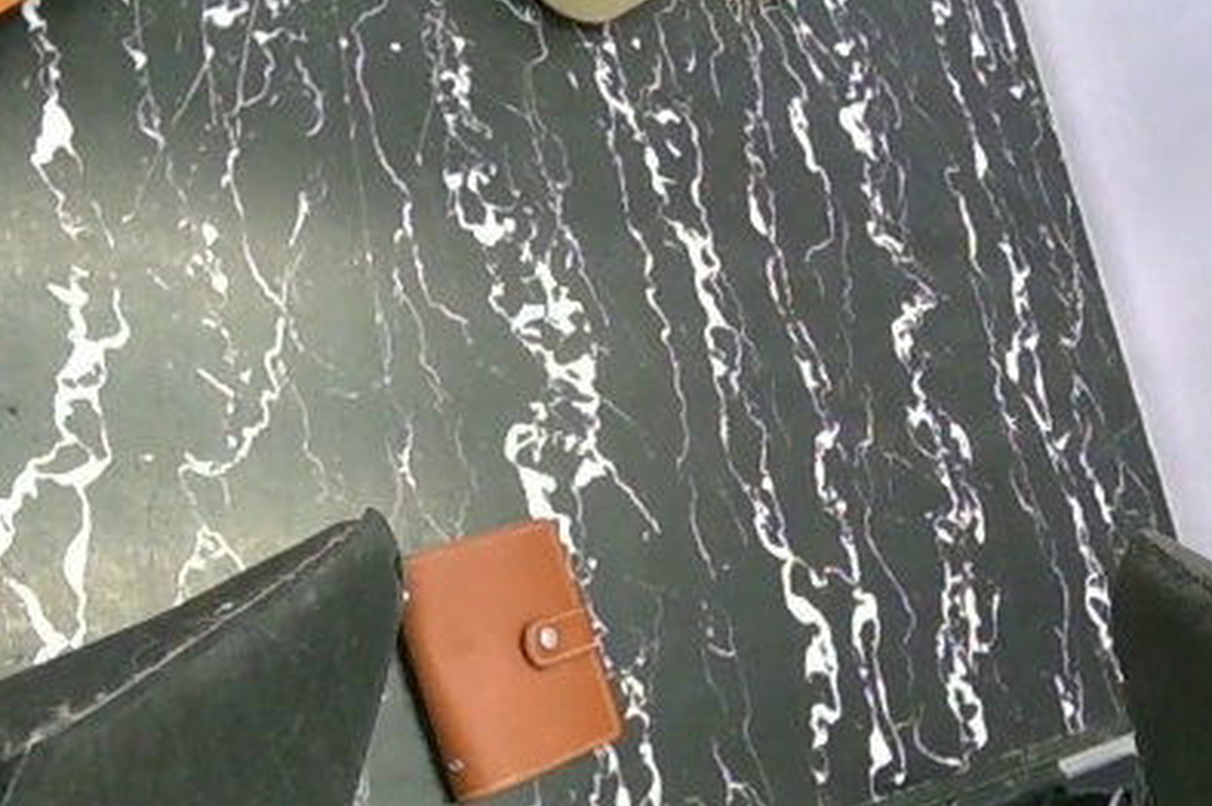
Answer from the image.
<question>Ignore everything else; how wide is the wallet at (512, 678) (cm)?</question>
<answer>Around 8.0 centimetres, I'd say.</answer>
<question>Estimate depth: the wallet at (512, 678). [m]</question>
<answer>Its depth is about 0.512 metres.</answer>
